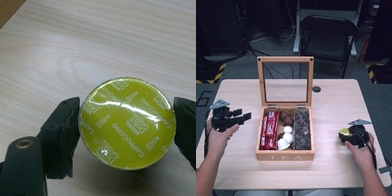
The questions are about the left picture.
- the yellow cappuccino capsule at <127, 122> camera range: 0.080 metres
- the yellow cappuccino capsule at <127, 122> width (real): 0.044 metres
